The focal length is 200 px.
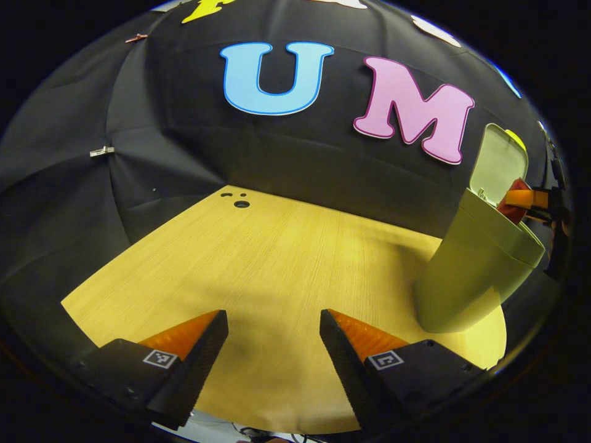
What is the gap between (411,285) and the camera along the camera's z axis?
430 millimetres

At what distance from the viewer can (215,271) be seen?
381 millimetres

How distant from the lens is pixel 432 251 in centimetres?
59.6

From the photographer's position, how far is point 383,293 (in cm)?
39.9

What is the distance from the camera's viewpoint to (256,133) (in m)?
0.56

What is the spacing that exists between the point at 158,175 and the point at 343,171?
68.6 cm

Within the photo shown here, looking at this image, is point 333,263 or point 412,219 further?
point 412,219

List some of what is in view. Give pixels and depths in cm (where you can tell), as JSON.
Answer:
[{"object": "can", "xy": [512, 205]}, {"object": "bare wooden table", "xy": [260, 264], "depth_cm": 42.6}]

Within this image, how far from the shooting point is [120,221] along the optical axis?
0.56 meters

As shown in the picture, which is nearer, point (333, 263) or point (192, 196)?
point (333, 263)

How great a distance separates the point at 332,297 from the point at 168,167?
741 mm

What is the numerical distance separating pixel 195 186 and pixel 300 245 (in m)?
0.51

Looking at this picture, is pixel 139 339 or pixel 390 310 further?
pixel 390 310

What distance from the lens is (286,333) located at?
28.3 cm

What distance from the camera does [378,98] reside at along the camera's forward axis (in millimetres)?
411

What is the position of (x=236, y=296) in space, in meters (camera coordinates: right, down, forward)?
(-0.108, 0.162, 0.335)

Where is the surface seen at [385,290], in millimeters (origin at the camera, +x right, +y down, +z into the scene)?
(217, 180, 408)

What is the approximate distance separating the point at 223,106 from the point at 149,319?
0.67 metres
